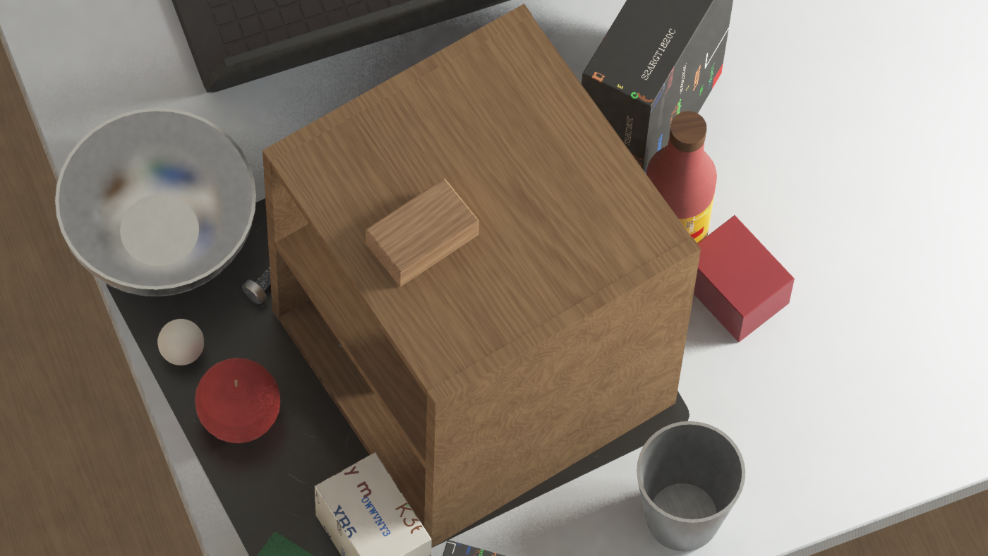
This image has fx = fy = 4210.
Judging from the image, how far is the cup at 689,482 from the box at 740,279, in m? No need to be exact.
Around 0.2 metres.
Please report the distance between the lens and the bowl at 156,201. In m, please. No need to be exact.
Estimated at 3.7 metres.
For this image, determine the depth of the cup at 689,482. In m, please. No need to be exact.
Somewhere near 3.6 metres.
need distance the block at 422,232 to the bowl at 156,201
In m, please. No need to be exact.
The distance is about 0.5 metres.
